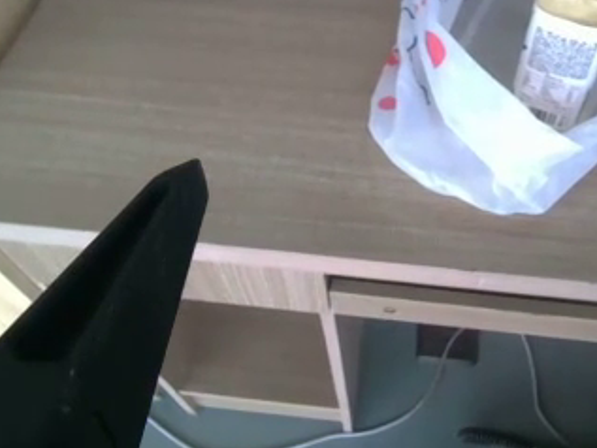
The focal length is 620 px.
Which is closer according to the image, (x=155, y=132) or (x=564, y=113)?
(x=564, y=113)

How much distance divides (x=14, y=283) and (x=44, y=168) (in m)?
0.235

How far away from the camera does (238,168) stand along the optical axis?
0.508m

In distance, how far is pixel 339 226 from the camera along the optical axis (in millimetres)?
472

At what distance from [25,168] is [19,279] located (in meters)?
0.228

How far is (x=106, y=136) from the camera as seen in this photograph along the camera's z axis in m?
0.536

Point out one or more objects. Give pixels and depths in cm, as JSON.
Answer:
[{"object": "shopping bag", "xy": [483, 136], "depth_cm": 42.3}]

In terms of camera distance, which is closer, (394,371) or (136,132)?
(136,132)

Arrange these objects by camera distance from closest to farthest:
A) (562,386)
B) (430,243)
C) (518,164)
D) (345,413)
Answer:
1. (518,164)
2. (430,243)
3. (345,413)
4. (562,386)

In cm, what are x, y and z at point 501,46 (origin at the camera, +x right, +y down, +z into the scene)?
(18.7, -16.4, 55.7)

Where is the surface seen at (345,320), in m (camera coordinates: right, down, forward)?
(0.058, 0.116, 0.755)

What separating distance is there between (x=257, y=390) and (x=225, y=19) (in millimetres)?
613

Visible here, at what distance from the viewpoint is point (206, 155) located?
20.39 inches

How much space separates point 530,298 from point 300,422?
65.8 cm

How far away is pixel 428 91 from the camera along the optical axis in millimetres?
469

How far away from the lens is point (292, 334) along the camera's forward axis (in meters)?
1.055

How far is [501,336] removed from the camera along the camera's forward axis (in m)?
1.128

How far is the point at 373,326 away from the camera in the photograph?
3.823ft
